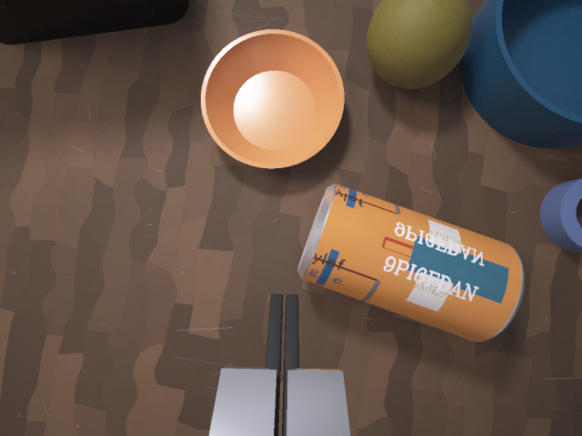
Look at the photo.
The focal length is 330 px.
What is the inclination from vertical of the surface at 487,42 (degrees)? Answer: 0
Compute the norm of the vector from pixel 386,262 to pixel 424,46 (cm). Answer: 13.3
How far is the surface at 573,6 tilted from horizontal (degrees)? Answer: 0
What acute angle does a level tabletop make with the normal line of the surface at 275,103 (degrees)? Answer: 90
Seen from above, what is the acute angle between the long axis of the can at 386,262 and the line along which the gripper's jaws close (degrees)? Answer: 18
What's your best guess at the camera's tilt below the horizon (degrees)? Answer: 85
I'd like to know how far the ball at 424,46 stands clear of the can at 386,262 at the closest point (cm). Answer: 8.2
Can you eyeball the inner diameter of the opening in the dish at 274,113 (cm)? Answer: 9.6
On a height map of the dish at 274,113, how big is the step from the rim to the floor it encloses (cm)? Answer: 2.1
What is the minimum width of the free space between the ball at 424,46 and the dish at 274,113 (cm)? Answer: 2.3
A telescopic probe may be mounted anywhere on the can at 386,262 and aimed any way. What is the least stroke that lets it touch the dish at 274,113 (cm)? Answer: 2.6
